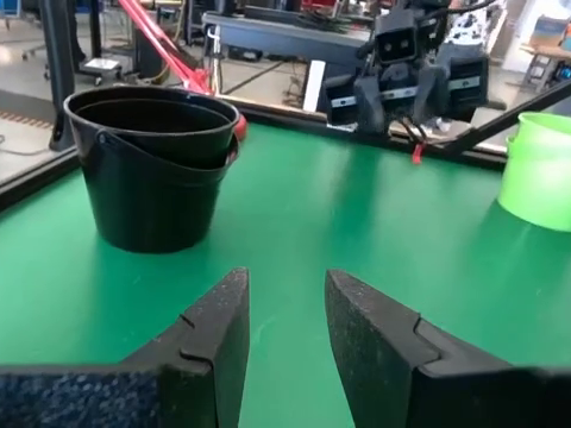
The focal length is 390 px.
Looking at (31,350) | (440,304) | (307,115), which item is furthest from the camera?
(307,115)

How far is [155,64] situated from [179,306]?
4.40m

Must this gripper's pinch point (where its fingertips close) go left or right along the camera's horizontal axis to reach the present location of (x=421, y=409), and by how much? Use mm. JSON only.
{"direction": "right", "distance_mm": 19}

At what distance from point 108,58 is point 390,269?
4848 mm

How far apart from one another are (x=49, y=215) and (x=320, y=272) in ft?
0.87

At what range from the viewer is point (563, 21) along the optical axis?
266.7cm

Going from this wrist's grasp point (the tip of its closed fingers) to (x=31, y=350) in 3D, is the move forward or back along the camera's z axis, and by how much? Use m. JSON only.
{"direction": "forward", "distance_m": 0.118}

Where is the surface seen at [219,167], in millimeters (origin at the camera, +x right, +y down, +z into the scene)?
(-56, -39, 320)

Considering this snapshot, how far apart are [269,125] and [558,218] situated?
1.511ft

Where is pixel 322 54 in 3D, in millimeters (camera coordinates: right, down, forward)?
(92, -403, 984)

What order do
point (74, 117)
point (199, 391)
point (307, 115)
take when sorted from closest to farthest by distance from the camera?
point (199, 391), point (74, 117), point (307, 115)

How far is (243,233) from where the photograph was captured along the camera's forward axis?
38.5 centimetres

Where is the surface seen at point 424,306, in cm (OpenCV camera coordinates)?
(11.6, 7.8, 33.4)

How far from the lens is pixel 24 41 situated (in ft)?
15.20

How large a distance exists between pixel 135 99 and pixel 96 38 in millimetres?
4667

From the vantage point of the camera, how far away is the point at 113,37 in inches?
182.94

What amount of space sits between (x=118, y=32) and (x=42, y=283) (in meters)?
5.33

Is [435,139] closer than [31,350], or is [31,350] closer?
[31,350]

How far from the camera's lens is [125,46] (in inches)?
180.27

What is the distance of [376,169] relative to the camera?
603 mm

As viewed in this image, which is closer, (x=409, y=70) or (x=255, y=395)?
(x=255, y=395)

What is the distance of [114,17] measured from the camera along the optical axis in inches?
181.04

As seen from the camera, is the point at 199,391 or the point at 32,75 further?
the point at 32,75

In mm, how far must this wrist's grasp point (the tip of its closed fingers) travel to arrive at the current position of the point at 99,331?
199

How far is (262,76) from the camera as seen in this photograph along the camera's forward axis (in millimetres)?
4888

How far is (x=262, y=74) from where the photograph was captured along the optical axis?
4783 millimetres

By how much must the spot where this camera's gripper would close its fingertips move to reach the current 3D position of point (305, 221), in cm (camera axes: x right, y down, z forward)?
(1.9, -1.2, 31.7)
